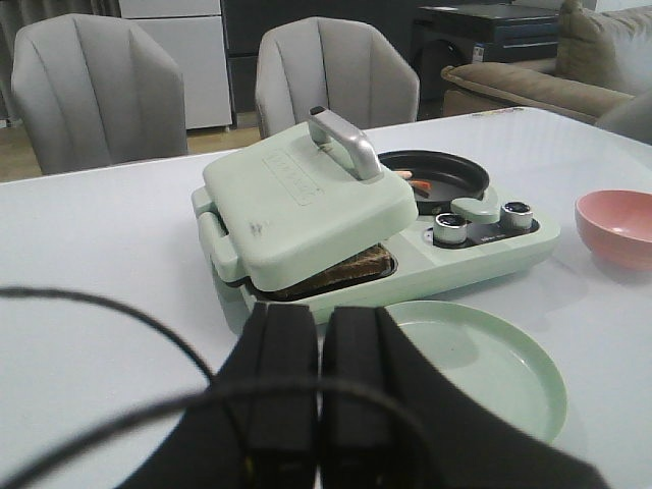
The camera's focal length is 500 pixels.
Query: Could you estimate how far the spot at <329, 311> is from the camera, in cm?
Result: 45.1 cm
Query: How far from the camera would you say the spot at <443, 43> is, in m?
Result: 2.251 m
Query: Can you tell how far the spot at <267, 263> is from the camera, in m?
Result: 0.414 m
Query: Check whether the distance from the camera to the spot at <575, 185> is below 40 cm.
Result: no
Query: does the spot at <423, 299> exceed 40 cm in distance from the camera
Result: yes
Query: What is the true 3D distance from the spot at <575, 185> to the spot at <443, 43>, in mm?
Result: 1659 mm
